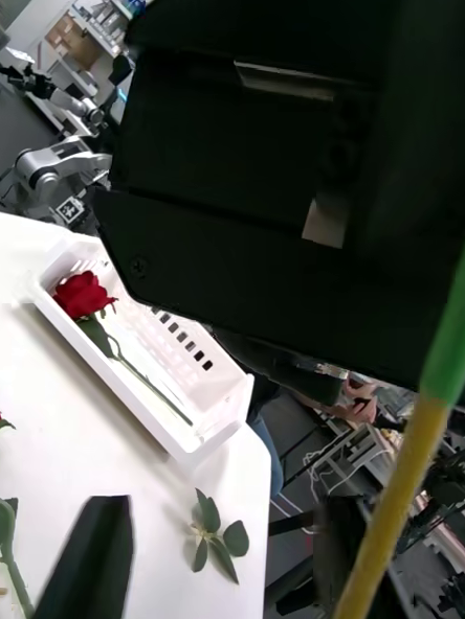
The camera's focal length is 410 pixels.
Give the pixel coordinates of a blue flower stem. not in frame
Compute the depth of the spot at pixel [196, 195] in camera coordinates. Answer in meters. Digits only. 0.08
Point to a shelving rack. [94, 20]
